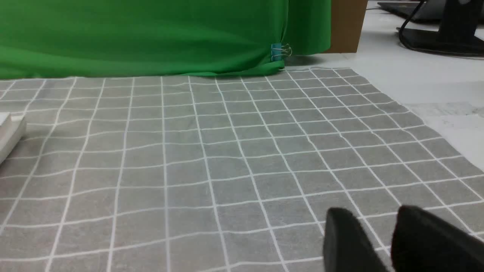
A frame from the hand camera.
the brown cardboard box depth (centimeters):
71
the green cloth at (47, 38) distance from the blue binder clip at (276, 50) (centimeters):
38
